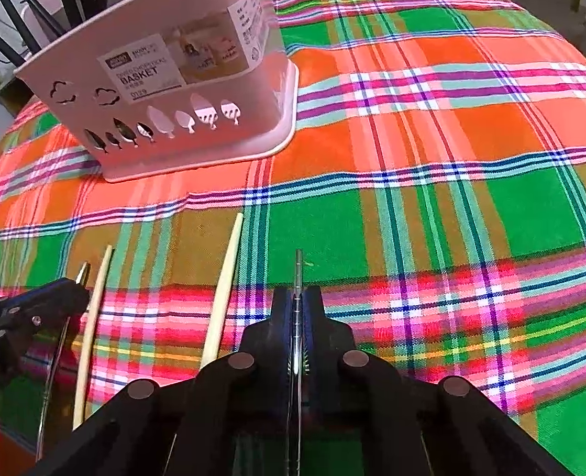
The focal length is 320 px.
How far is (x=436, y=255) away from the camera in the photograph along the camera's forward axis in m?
0.127

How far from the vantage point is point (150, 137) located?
6.86 inches

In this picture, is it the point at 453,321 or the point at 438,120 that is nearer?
the point at 453,321

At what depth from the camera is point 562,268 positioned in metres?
0.106

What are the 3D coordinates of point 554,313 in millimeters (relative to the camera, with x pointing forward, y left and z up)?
(100, -110, -35)

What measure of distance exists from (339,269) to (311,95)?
0.120m

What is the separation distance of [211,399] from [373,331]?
0.074 metres

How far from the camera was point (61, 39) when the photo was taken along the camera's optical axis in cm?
10.2

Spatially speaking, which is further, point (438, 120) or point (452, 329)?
point (438, 120)

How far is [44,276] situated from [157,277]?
0.110 m

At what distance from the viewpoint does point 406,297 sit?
123 millimetres

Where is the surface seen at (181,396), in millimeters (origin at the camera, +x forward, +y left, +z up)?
(72, 28, -41)

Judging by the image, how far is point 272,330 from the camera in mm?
95

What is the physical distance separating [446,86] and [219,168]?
0.150 m

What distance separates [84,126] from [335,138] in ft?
0.511

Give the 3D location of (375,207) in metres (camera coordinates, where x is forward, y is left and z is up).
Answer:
(0.145, -0.038, 0.014)

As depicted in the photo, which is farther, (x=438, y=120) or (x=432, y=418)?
(x=438, y=120)

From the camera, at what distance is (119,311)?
0.501 feet

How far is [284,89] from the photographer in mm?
184

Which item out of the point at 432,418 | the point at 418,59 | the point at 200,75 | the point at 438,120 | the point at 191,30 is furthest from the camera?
the point at 418,59

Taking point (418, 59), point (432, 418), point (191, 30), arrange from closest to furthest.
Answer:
1. point (432, 418)
2. point (191, 30)
3. point (418, 59)

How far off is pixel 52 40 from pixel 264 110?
0.508 feet

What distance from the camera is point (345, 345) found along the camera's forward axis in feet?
0.294
